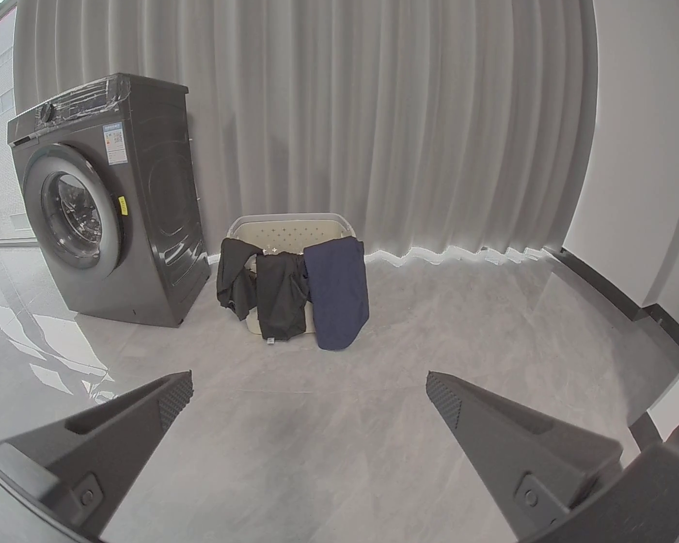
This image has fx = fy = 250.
- depth to the spot at (387,207): 48.5 inches
- camera-to-spot at (415,404) distance: 26.4 inches
- farther item, the machine at (108,197) vs the basket at (288,228): the basket
